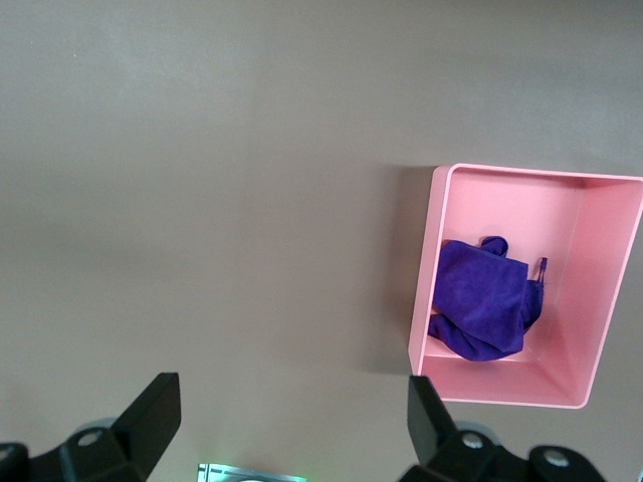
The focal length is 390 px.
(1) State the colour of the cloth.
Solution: The cloth is a deep purplish blue.
(2) What's the z-distance of the spot at pixel 495,139 from the camera (cm)?
Solution: About 54.3 centimetres.
(3) Depth estimate for the pink bin @ 560,331, please. (in cm)
Solution: About 60.5 centimetres.
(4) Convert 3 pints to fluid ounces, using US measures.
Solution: 48 fluid ounces
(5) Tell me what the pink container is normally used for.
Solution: Holding or storing things
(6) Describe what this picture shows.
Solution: A crumpled bluish-purple cloth lies in a pink plastic bin on a plain grey surface, with black gripper fingers at the bottom edge.
(7) Tell me which of the spot at pixel 437,446 and the spot at pixel 514,137 is more distant from the lens.
Solution: The spot at pixel 514,137.
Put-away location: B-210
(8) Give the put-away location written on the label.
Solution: B-210
